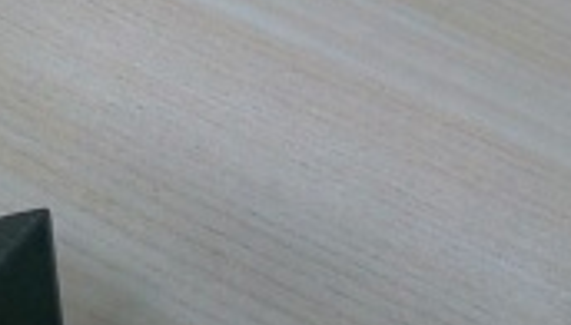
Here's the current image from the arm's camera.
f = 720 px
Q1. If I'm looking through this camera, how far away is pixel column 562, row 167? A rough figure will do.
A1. I'd say 12 centimeters.

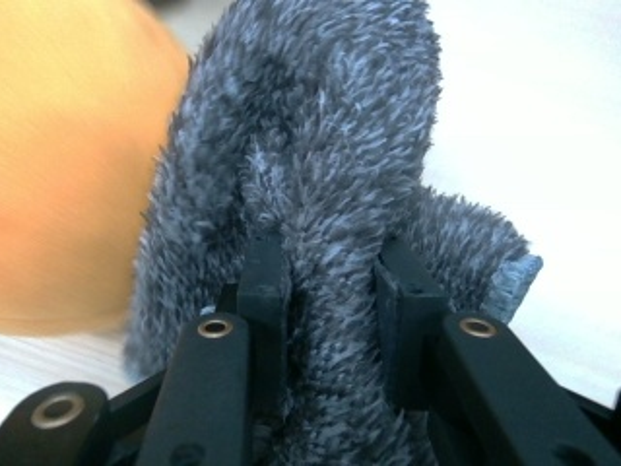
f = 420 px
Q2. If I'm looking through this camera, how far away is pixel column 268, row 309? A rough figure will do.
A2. I'd say 7 centimeters.

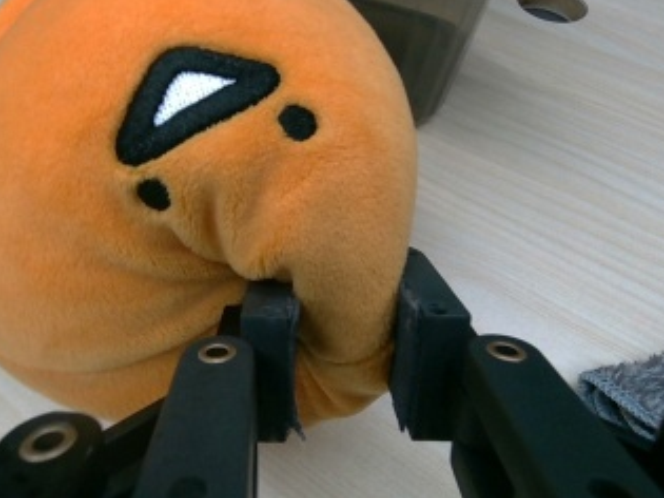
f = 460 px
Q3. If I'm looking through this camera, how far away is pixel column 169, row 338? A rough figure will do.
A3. I'd say 9 centimeters.

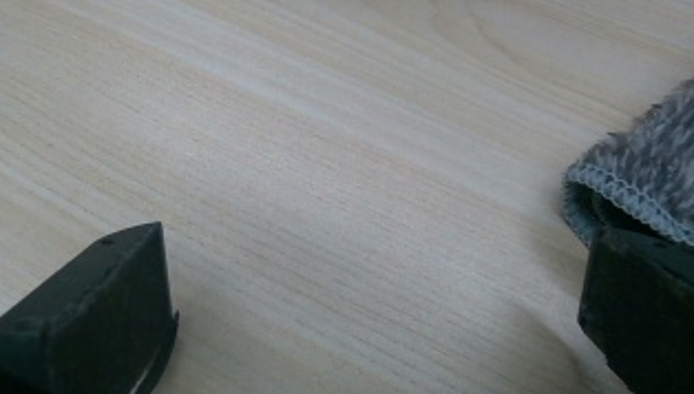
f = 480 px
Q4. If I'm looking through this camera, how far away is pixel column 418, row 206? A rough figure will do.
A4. I'd say 12 centimeters.

